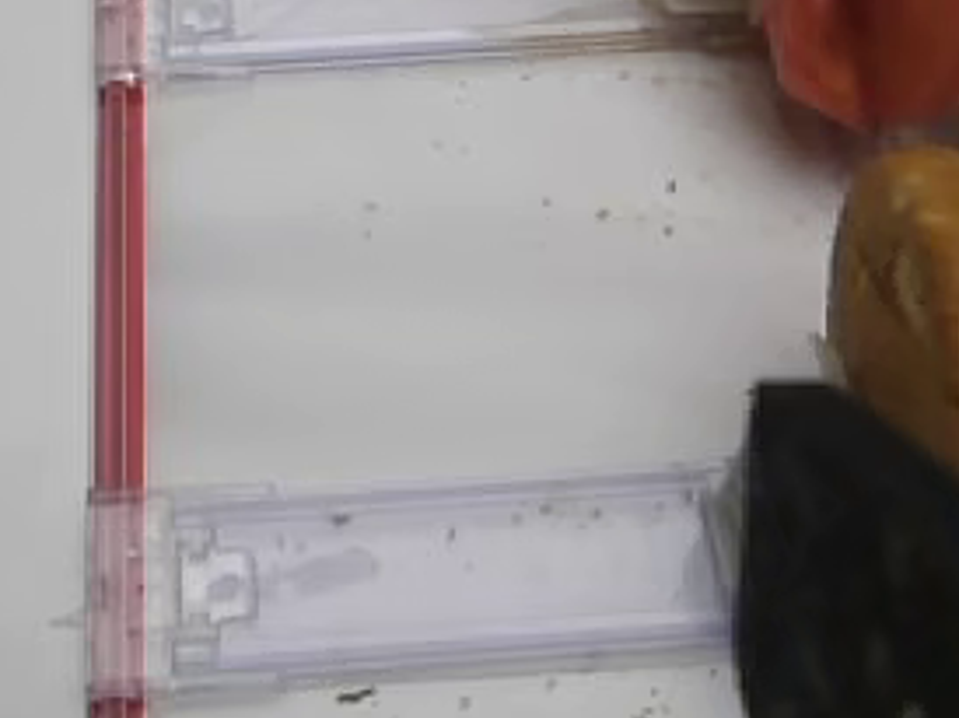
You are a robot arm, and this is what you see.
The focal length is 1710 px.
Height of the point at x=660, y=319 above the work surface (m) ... 0.000
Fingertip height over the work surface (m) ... 0.211
